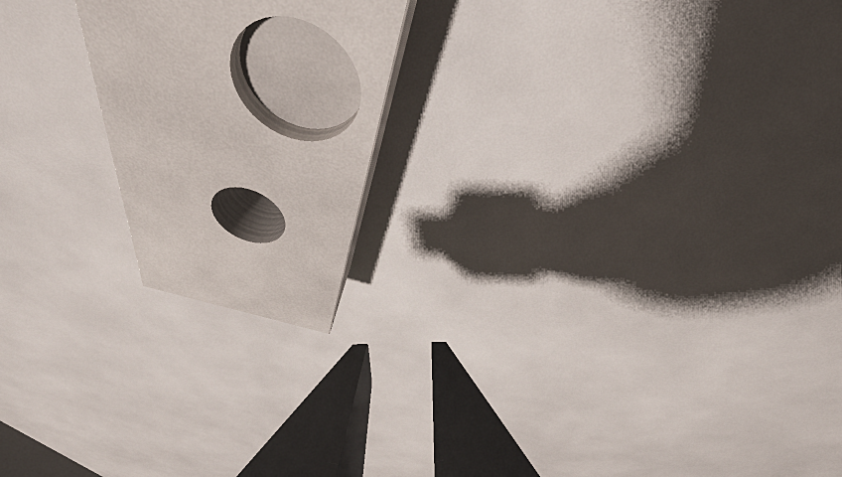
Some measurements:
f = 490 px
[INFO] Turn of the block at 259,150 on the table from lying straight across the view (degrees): 75
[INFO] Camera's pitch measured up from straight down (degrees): 45
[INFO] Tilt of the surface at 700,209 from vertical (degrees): 90
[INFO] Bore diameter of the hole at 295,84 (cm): 3
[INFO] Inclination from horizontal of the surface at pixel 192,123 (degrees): 0
